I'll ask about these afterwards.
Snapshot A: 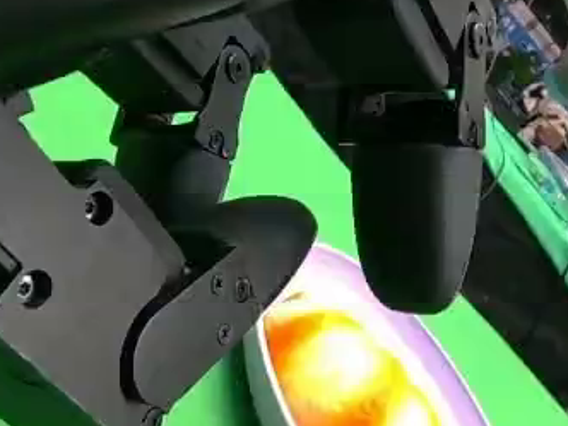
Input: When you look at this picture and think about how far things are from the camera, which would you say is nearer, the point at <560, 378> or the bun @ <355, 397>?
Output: The bun @ <355, 397>
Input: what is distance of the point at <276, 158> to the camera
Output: ~50.6 cm
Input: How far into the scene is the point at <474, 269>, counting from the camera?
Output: ~105.9 cm
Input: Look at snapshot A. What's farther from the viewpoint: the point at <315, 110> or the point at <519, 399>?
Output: The point at <315, 110>
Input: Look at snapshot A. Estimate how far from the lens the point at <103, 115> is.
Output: ~35.3 cm
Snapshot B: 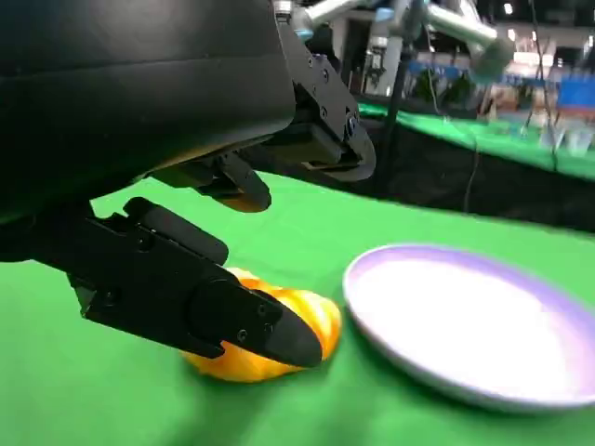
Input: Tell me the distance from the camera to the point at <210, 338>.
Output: ~11.0 cm
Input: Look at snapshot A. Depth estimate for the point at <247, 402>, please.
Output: ~28.6 cm
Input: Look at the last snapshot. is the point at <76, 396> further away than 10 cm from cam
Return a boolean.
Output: True
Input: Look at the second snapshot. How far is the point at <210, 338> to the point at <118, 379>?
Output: ~13.2 cm
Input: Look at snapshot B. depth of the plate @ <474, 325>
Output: ~29.2 cm
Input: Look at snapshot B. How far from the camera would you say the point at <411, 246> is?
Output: ~36.0 cm
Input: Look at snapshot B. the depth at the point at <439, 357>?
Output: ~24.9 cm
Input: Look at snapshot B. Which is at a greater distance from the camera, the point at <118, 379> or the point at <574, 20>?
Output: The point at <574, 20>
